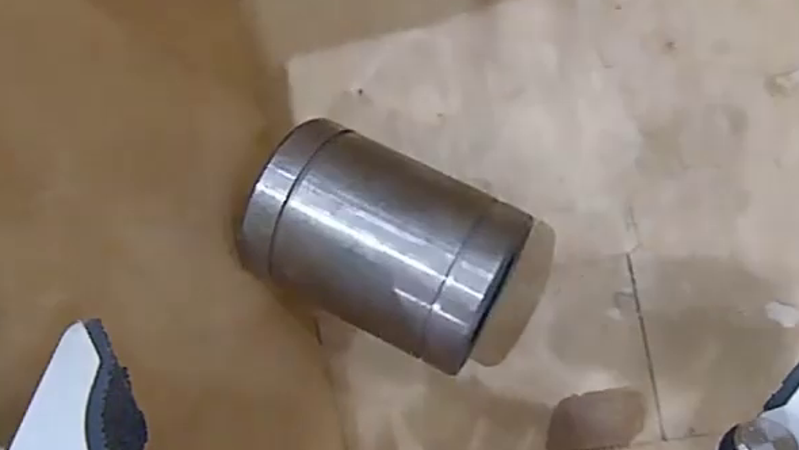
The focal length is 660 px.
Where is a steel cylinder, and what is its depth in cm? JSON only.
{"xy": [387, 248], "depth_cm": 17.1}
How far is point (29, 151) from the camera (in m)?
0.132
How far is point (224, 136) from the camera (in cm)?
19.7
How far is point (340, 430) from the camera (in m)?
0.230
